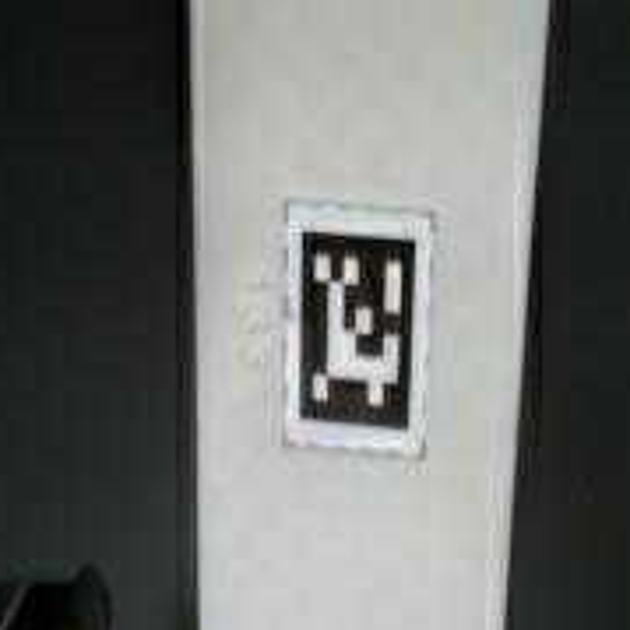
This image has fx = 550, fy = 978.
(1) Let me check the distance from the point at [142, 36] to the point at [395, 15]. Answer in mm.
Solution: 63
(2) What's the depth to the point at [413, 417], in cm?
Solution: 10.0
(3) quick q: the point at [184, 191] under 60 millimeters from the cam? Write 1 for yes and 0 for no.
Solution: 0
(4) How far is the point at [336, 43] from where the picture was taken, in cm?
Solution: 9.3
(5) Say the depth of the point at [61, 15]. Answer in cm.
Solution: 12.8
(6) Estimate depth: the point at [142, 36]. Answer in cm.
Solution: 12.7
